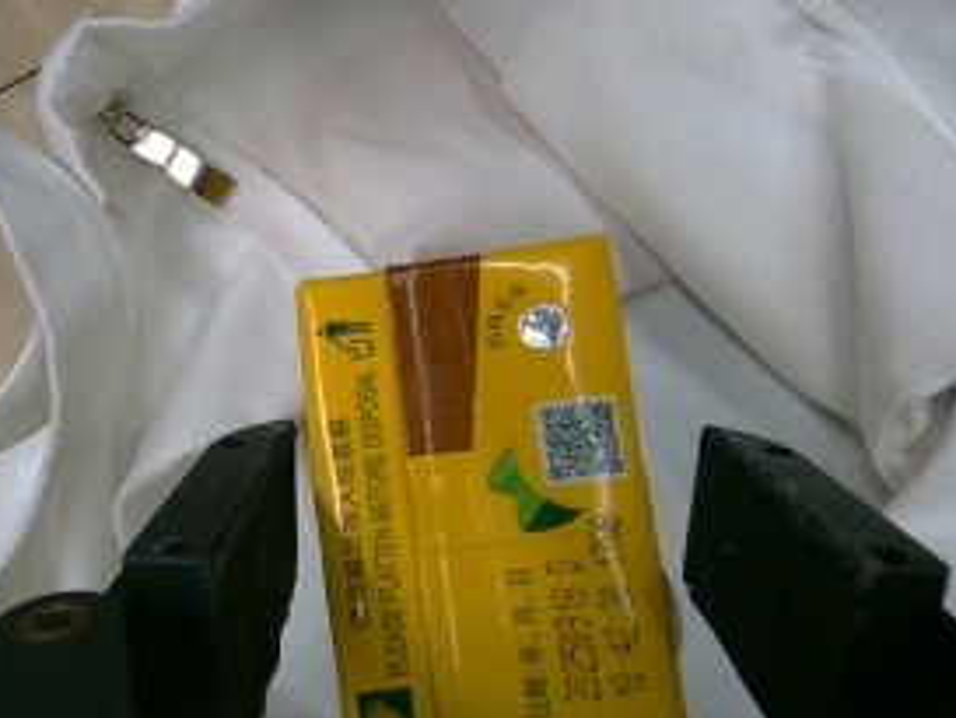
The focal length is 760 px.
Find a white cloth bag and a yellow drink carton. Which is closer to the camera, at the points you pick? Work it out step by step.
White cloth bag: at (800, 211), depth ≈ 17.7 cm
Yellow drink carton: at (492, 527), depth ≈ 8.8 cm
Depths: 8.8 < 17.7
Closer to the camera: yellow drink carton
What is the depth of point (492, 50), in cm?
20.1
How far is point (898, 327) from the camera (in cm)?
15.5
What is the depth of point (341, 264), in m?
0.178
